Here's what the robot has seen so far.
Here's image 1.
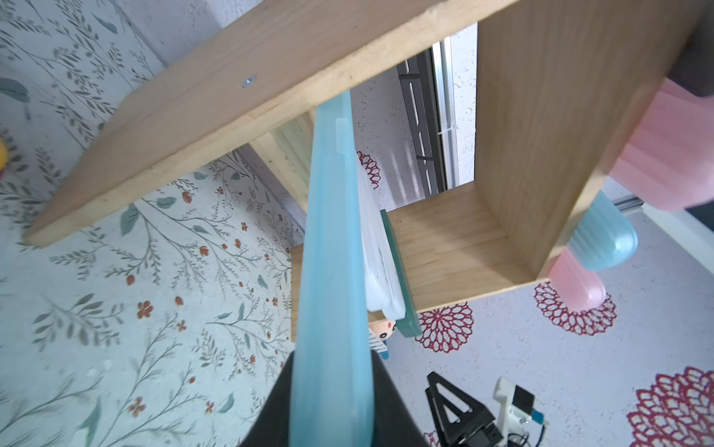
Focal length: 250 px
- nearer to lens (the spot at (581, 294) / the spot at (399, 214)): spot at (581, 294)
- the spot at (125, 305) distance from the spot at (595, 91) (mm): 409
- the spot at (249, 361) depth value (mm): 353
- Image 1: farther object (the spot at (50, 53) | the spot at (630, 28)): spot at (50, 53)
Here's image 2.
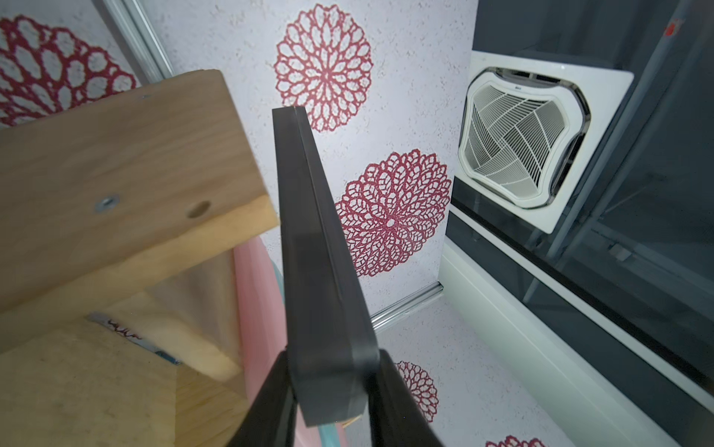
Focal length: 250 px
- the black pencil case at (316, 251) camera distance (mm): 89
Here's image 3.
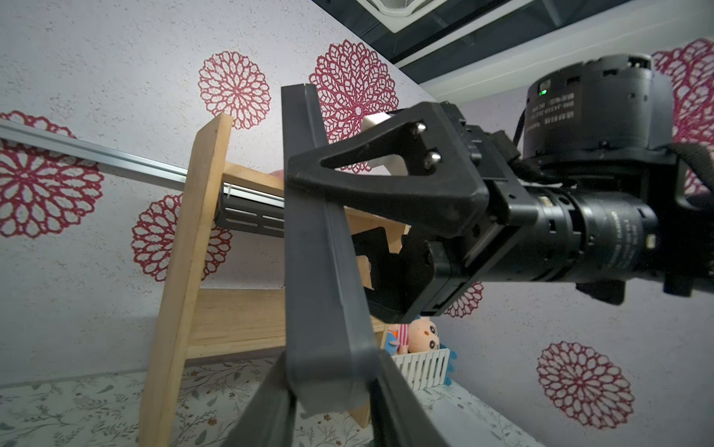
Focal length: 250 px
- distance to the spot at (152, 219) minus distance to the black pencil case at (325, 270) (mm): 474
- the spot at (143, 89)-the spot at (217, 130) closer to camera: spot at (217, 130)
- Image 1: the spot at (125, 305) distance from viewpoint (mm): 234
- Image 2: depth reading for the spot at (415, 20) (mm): 394
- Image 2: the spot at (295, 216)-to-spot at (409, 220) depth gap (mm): 561
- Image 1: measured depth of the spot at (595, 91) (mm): 168
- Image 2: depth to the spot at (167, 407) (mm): 377
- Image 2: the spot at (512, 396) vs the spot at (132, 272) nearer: spot at (132, 272)
